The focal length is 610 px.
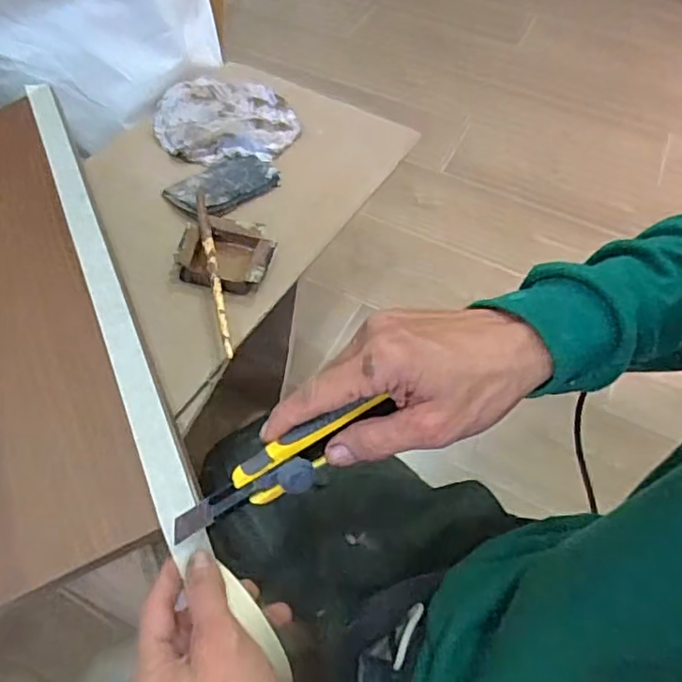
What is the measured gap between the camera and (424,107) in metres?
1.498

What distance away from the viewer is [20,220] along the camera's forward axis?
549mm

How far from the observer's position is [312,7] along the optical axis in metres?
1.624

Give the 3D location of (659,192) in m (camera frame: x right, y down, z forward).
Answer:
(0.657, -0.321, 1.420)

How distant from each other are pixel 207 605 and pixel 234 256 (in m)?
0.386

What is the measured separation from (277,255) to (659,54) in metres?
1.624

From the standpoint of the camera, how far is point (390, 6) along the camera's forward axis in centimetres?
166.6

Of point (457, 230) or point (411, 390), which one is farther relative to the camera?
point (457, 230)

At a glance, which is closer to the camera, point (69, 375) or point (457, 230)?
point (69, 375)

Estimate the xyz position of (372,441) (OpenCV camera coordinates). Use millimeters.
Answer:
(14, 53, 343)

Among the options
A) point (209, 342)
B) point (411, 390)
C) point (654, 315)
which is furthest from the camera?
point (209, 342)

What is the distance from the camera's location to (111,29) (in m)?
0.661

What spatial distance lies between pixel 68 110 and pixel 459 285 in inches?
28.97

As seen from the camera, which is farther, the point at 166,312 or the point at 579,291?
the point at 166,312

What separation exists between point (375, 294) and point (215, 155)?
45.9 centimetres

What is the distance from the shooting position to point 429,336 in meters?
0.334

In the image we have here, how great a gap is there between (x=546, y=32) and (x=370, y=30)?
474mm

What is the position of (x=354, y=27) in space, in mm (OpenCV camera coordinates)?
(26, -845, 1630)

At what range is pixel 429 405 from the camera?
0.328 m

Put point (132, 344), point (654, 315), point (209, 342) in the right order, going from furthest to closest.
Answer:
point (209, 342) > point (132, 344) > point (654, 315)

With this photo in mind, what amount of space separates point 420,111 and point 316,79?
26.6 centimetres

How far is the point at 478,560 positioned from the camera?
45.3cm

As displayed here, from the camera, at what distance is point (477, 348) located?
1.109 feet
